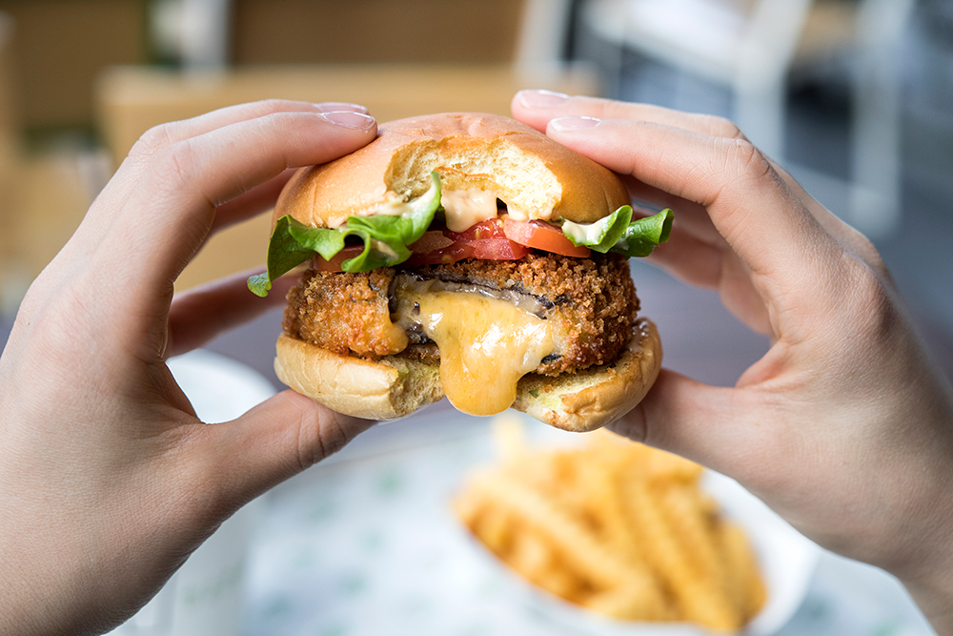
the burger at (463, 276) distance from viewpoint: 11 inches
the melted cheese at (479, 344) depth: 10 inches
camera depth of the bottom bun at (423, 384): 10 inches
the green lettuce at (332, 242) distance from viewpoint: 10 inches
